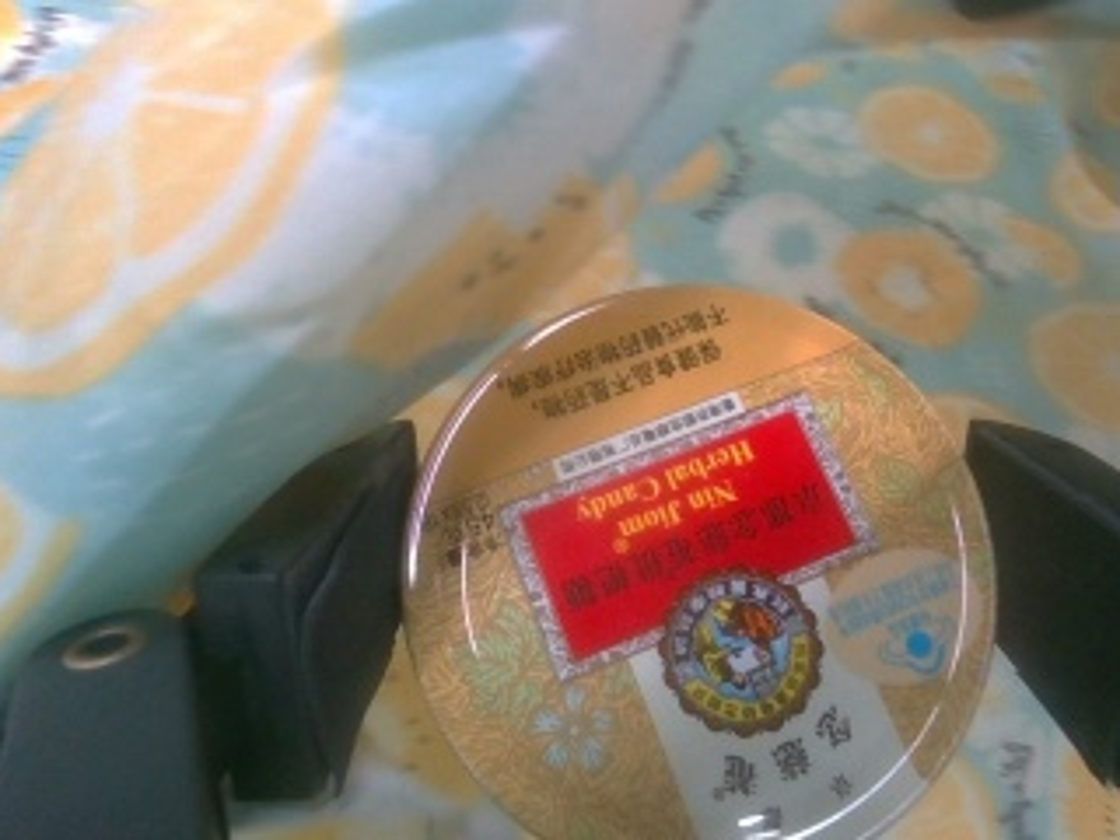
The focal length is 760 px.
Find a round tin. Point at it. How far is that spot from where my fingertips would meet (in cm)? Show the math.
Where the fingertips would meet: at (681, 470), depth ≈ 11.4 cm
Round tin: at (701, 575), depth ≈ 7.8 cm
Ahead = object depth − fingertip depth = 7.8 − 11.4 = -3.6 cm
Right of the fingertips ≈ -0.1 cm
Down from the fingertips ≈ 0.8 cm
Distance = √(ahead² + right² + down²) = √((-3.6)² + (-0.1)² + 0.8²) = 3.7 cm
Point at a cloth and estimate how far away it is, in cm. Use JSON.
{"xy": [264, 201], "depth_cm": 7.0}
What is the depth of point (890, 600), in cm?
7.8
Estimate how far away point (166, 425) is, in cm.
7.1
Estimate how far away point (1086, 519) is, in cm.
7.4
